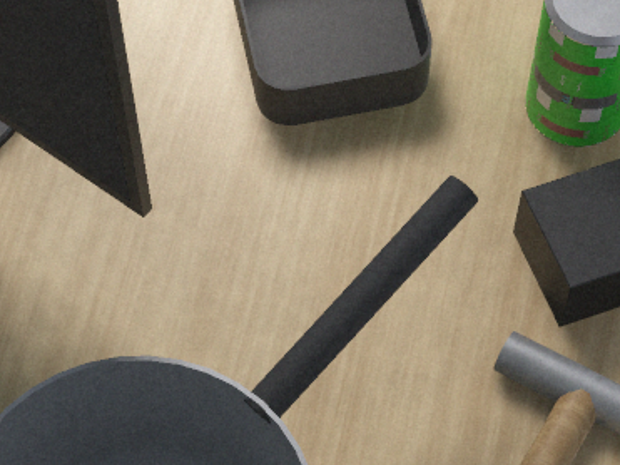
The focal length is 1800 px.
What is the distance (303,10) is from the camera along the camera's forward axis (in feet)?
4.083

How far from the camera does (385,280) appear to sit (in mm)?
1000

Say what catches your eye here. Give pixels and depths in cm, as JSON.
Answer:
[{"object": "can", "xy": [589, 51], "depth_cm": 109.5}]

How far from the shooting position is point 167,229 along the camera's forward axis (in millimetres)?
1166

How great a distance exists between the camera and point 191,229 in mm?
1166

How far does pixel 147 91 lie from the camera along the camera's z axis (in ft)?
3.996

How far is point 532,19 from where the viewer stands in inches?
48.94
